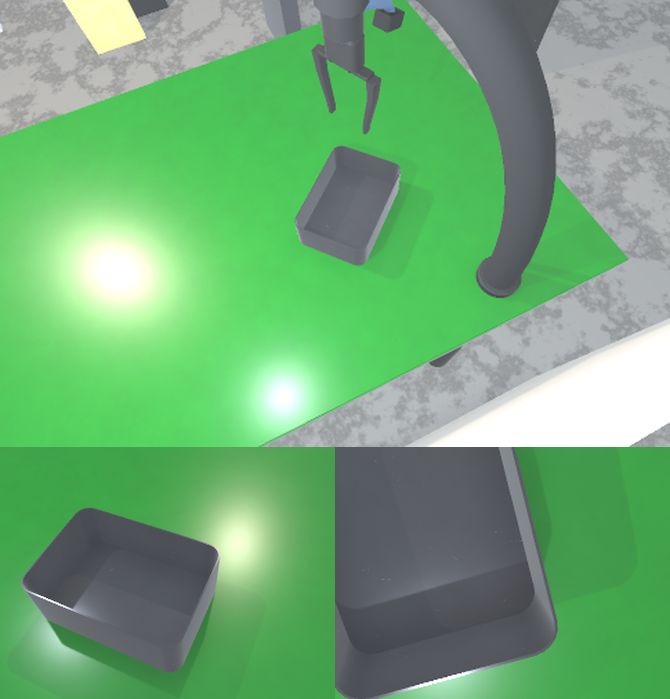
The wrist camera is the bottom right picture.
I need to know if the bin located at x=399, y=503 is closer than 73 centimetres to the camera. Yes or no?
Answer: yes
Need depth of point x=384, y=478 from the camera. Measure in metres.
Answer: 0.454 metres
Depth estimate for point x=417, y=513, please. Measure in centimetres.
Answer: 46.5 centimetres
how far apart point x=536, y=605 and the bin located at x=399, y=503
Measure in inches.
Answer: 5.4 inches
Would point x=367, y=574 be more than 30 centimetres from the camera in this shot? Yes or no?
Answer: yes
